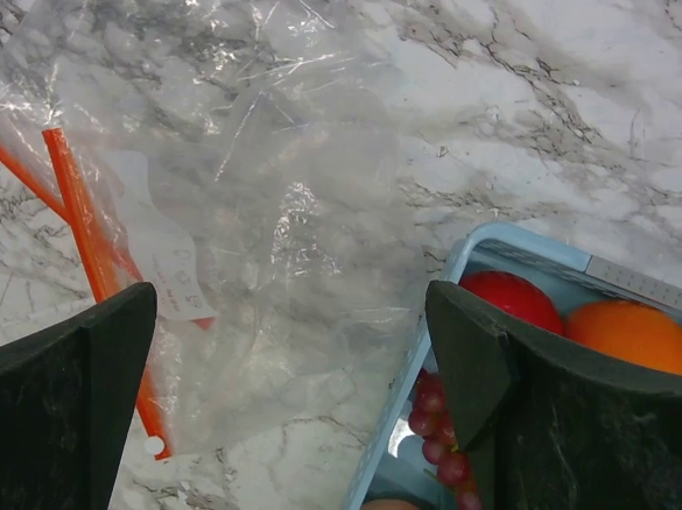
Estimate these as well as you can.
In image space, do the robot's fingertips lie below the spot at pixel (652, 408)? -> no
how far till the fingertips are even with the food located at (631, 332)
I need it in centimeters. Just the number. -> 3.7
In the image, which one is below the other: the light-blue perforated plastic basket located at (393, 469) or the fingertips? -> the light-blue perforated plastic basket located at (393, 469)
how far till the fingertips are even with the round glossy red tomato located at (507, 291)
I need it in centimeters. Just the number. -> 6.3
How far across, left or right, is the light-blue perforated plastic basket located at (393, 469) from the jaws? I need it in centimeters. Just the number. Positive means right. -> +6.9
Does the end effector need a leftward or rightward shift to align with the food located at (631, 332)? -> right
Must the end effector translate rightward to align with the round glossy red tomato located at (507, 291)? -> yes
